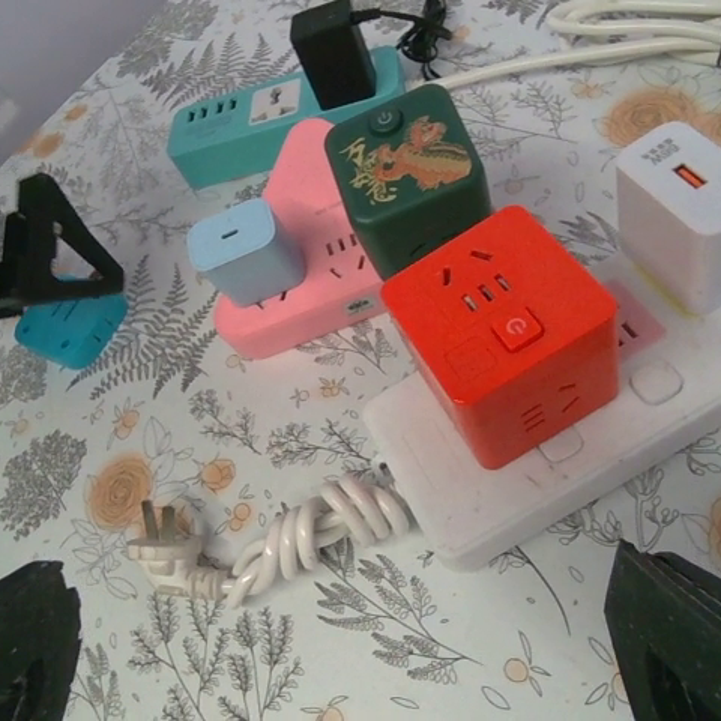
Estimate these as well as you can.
1. Imagine a barrier running down the right edge of the frame. Which would be nearer to it sideways, the light blue charger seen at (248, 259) or the dark green cube plug?
The dark green cube plug.
2. If someone viewed this photo upside down, would the dark green cube plug look lower than the black adapter to them?
No.
3. In the camera's view, which way would the light blue charger need to slide to line up with the dark green cube plug: right or left?
Right.
4. If you cropped rows off the bottom of the photo one at a time, which of the black adapter or the dark green cube plug would disappear first?
The dark green cube plug.
